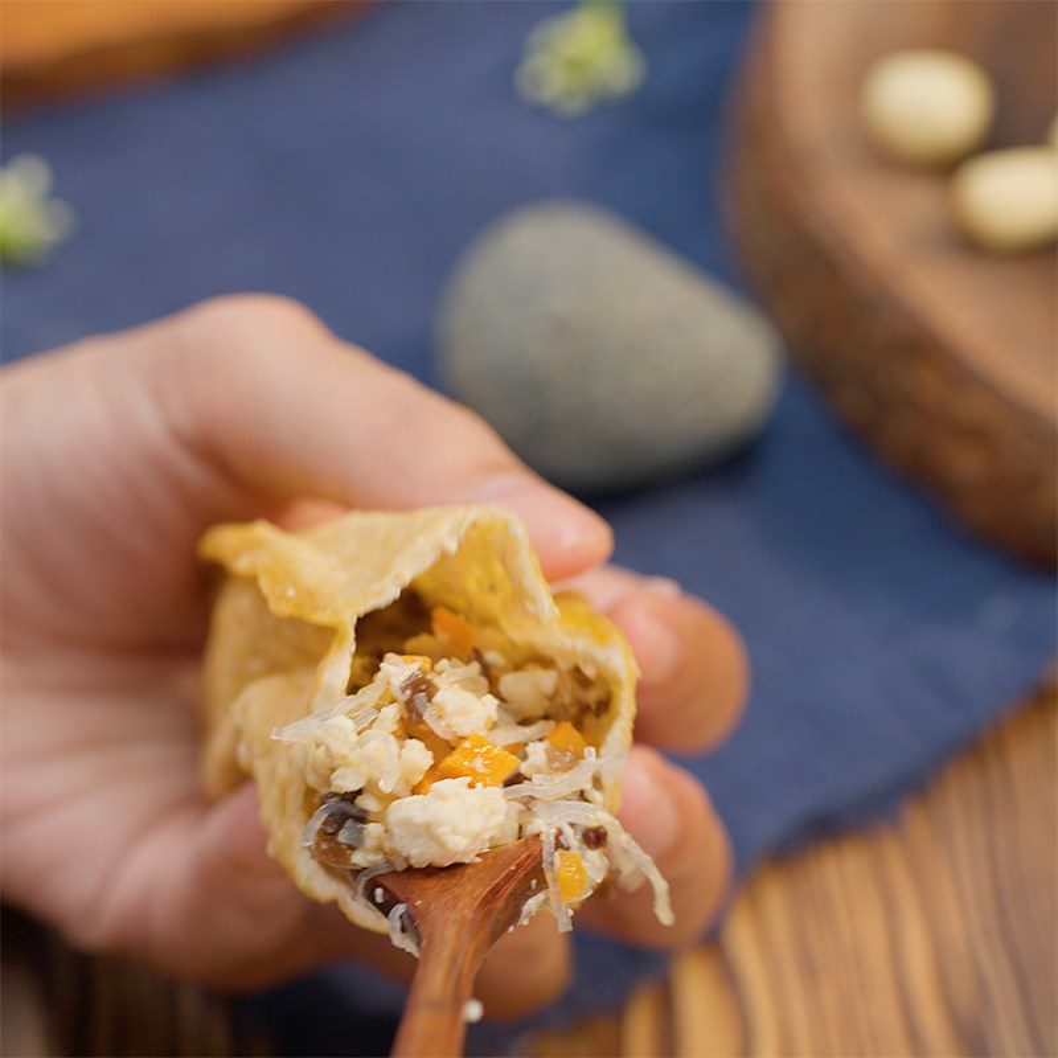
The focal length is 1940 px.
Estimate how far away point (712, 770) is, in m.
0.324
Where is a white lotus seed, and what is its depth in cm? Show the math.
Position in the image: (926, 106)
Opposite edges: (860, 102), (993, 110)
Size in the image = sqrt((993 - 860)**2 + (110 - 102)**2) = 133 px
Physical size ~ 2.6 cm
Distance from the camera = focal length * physical size / size in the image = 1940 * 2.6 / 133 = 37.9 cm
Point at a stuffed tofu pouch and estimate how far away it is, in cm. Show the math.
Position in the image: (419, 705)
Opposite edges: (201, 550), (665, 884)
Size in the image = sqrt((665 - 201)**2 + (884 - 550)**2) = 572 px
Physical size ~ 6.7 cm
Distance from the camera = focal length * physical size / size in the image = 1940 * 6.7 / 572 = 22.7 cm
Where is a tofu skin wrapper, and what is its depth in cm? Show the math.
Position in the image: (319, 646)
Opposite edges: (204, 697), (573, 594)
Size in the image = sqrt((573 - 204)**2 + (697 - 594)**2) = 383 px
Physical size ~ 4.6 cm
Distance from the camera = focal length * physical size / size in the image = 1940 * 4.6 / 383 = 23.3 cm
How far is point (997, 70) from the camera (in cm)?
39.2
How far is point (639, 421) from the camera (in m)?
0.364
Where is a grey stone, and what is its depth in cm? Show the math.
Position in the image: (603, 351)
Opposite edges: (450, 284), (765, 419)
Size in the image = sqrt((765 - 450)**2 + (419 - 284)**2) = 343 px
Physical size ~ 6.5 cm
Distance from the camera = focal length * physical size / size in the image = 1940 * 6.5 / 343 = 36.8 cm
